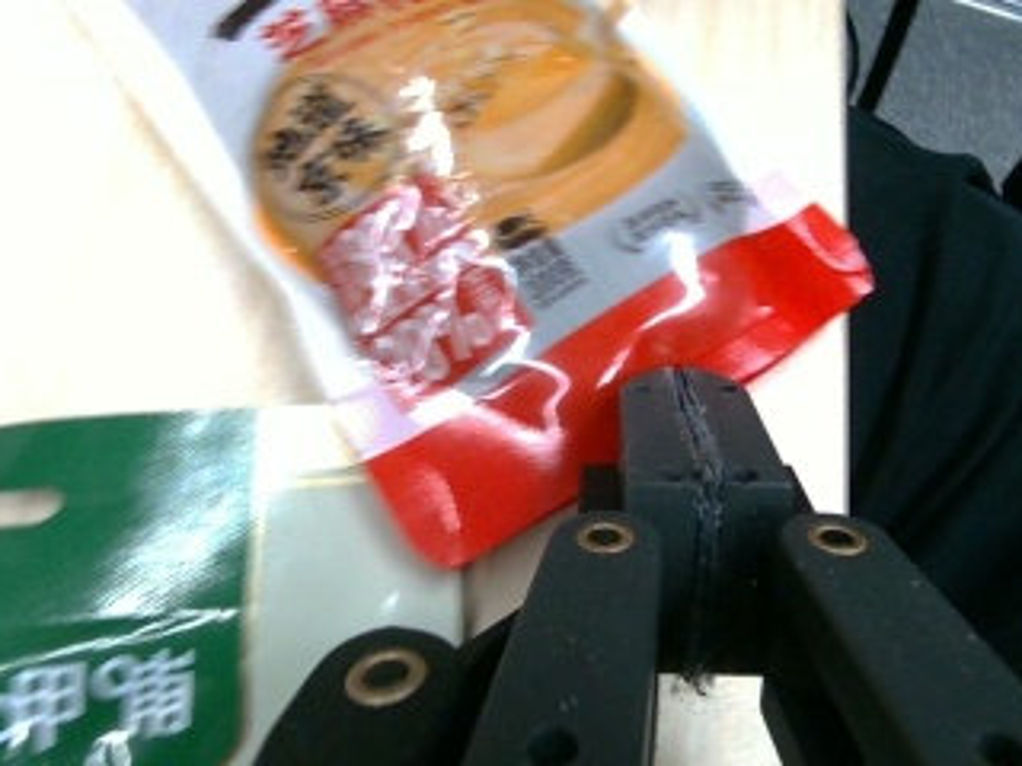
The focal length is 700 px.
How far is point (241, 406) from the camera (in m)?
0.107
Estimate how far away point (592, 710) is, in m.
0.048
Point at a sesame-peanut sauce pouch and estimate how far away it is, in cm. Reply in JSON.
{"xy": [518, 244], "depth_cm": 10.5}
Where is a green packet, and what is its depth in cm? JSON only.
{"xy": [170, 550], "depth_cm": 9.3}
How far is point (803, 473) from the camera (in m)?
0.121
